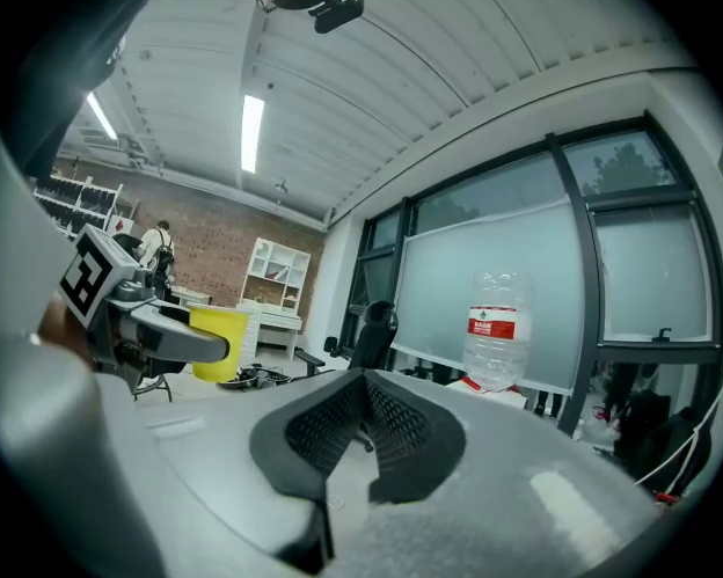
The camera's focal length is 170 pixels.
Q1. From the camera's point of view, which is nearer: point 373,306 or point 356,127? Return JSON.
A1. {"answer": "point 373,306"}

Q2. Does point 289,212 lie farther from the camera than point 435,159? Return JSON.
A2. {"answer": true}

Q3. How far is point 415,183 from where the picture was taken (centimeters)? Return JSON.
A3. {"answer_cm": 172}

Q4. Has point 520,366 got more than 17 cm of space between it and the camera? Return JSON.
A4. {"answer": true}

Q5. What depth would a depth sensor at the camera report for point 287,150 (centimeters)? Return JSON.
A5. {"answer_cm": 175}

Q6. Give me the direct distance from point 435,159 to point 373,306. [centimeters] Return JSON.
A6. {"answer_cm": 149}

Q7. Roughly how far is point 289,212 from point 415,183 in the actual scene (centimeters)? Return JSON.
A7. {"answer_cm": 211}

